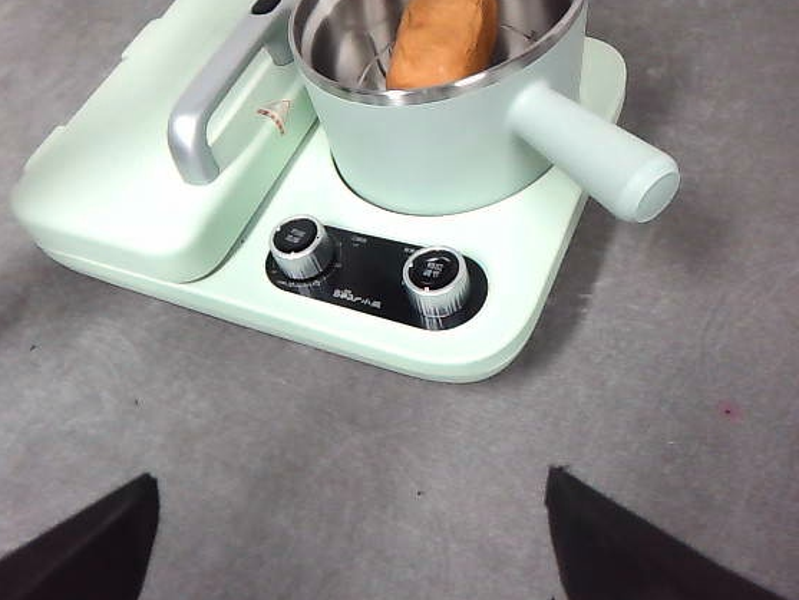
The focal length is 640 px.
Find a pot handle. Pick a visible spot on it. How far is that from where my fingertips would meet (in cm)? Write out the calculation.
Where the fingertips would meet: at (356, 493), depth ≈ 12.3 cm
Pot handle: at (629, 175), depth ≈ 27.6 cm
Ahead = object depth - fingertip depth = 27.6 - 12.3 = 15.3 cm
Right of the fingertips ≈ 11.7 cm
Down from the fingertips ≈ -9.9 cm
Straight-line distance = √(ahead² + right² + down²) = √(15.3² + 11.7² + (-9.9)²) = 21.7 cm
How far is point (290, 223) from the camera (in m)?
0.373
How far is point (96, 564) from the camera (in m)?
0.098
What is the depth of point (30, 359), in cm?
47.1
